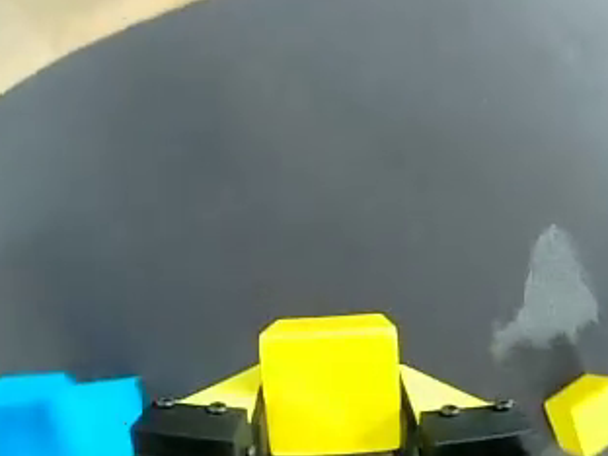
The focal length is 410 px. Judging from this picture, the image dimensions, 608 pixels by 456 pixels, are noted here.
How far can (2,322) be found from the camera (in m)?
0.209

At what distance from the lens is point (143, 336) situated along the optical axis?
0.656 ft

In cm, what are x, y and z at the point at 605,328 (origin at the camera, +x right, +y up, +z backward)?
(16.3, -5.7, -17.5)

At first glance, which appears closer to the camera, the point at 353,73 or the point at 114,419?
the point at 114,419

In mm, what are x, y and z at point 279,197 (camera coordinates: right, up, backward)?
(-12, 15, -210)

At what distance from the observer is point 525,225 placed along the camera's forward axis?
0.634 ft

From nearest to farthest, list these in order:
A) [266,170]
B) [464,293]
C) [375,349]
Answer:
1. [375,349]
2. [464,293]
3. [266,170]

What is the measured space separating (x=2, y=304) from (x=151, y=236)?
12.3 centimetres

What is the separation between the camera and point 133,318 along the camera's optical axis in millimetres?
203

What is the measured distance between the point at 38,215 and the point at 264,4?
7.89 inches

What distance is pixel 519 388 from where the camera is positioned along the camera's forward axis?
0.574 ft

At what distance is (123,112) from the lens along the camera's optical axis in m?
0.233

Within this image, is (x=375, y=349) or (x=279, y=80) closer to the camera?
(x=375, y=349)

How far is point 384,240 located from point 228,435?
13.8 cm

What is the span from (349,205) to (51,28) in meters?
1.652

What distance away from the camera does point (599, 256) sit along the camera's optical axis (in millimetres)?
184

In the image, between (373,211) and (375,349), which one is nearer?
(375,349)

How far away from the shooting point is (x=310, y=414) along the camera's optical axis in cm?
10.1

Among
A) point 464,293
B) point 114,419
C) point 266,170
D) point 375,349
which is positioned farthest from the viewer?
point 266,170

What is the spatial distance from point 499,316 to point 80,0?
173.4 cm

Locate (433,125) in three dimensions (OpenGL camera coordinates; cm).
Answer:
(7.0, 5.6, -21.1)

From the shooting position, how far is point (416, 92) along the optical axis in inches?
8.51

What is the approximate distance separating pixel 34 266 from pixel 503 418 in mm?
255
